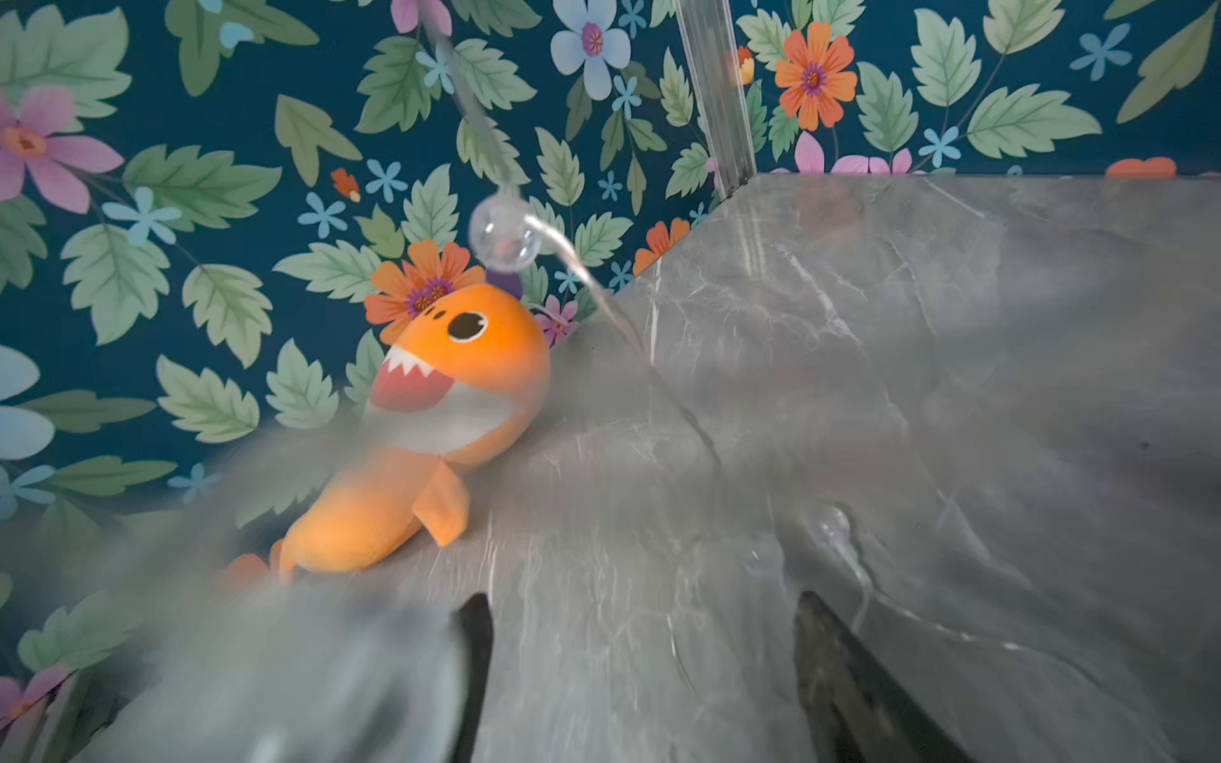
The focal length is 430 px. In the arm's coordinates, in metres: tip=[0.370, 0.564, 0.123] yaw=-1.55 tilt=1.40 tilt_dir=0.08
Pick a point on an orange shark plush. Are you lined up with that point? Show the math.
Orange shark plush: pixel (464, 377)
Spot straight below the gripper: (730, 753)
Offset right in the image ≈ -0.110 m
Offset up in the image ≈ 0.150 m
Image right, in the arm's axes = (cos(yaw), sin(yaw)) = (cos(-1.55), sin(-1.55)) = (0.021, -1.000)
Image up, in the arm's axes = (-sin(yaw), cos(yaw)) = (1.000, 0.021)
Move = offset right × image right + offset up × image up = -0.110 × (0.021, -1.000) + 0.150 × (1.000, 0.021) = (0.148, 0.113) m
Goal = tip + move = (0.370, 0.564) + (0.148, 0.113) = (0.518, 0.677) m
Distance to move = √(0.148² + 0.113²) = 0.186 m
Lined up (within 0.02 m)? 0.186 ≥ 0.02, so no
